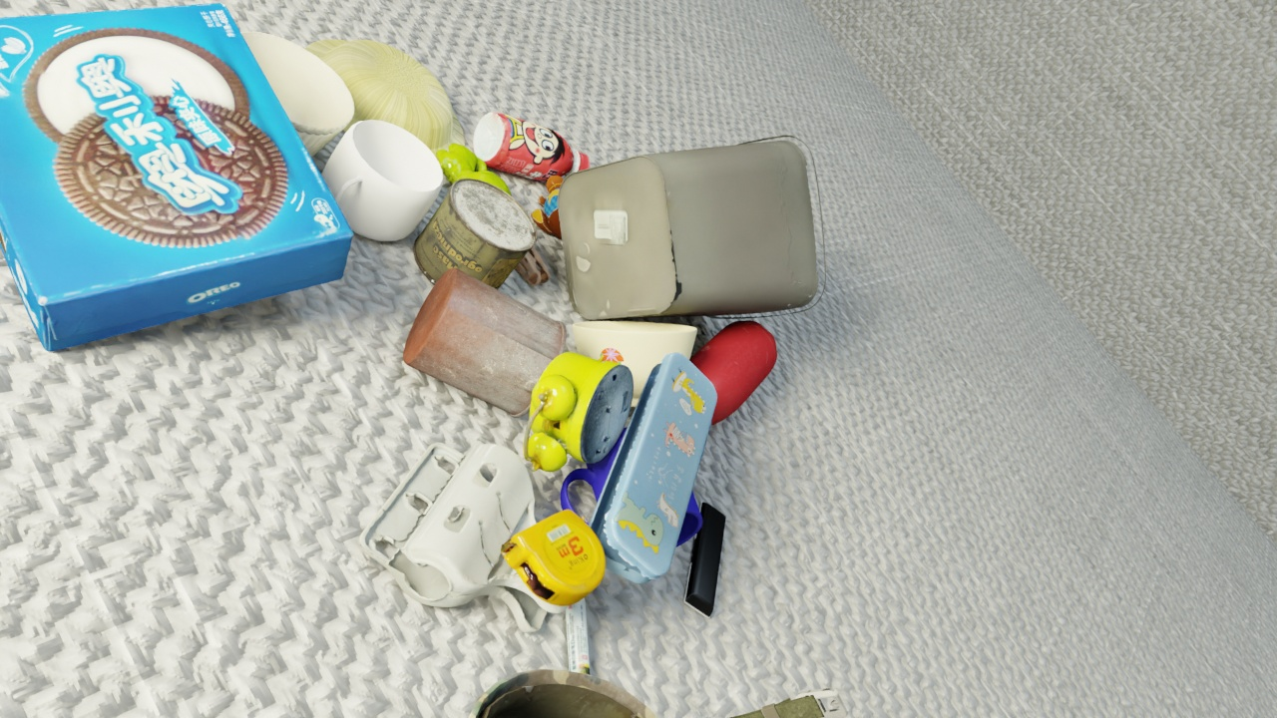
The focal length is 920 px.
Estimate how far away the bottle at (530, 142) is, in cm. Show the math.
Edge pixels: (474, 130), (588, 167)
Physical size ≈ 13.6 cm
Size in pixels = √((588 - 474)² + (167 - 130)²) = 120 px
Distance from the camera = focal length × physical size / size in pixels = 920 × 13.6 / 120 = 104.3 cm
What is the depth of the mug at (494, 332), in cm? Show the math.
Edge pixels: (419, 310), (541, 373)
Physical size ≈ 11.5 cm
Size in pixels = √((541 - 419)² + (373 - 310)²) = 137 px
Distance from the camera = focal length × physical size / size in pixels = 920 × 11.5 / 137 = 77.2 cm
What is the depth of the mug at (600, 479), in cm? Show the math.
Edge pixels: (563, 479), (703, 523)
Physical size ≈ 12.1 cm
Size in pixels = √((703 - 563)² + (523 - 479)²) = 147 px
Distance from the camera = focal length × physical size / size in pixels = 920 × 12.1 / 147 = 75.7 cm
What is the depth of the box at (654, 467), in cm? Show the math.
Edge pixels: (687, 358), (620, 576)
Physical size ≈ 17.7 cm
Size in pixels = √((687 - 620)² + (576 - 358)²) = 228 px
Distance from the camera = focal length × physical size / size in pixels = 920 × 17.7 / 228 = 71.4 cm
